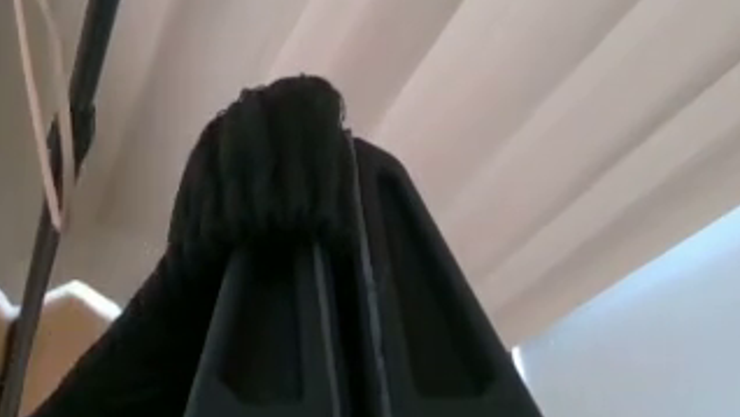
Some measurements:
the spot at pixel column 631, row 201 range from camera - 114.4 cm
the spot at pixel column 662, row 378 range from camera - 129.1 cm
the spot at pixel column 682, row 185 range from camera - 112.4 cm
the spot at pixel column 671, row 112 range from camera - 98.1 cm
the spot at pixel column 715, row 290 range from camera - 123.2 cm
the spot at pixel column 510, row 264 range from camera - 129.2 cm
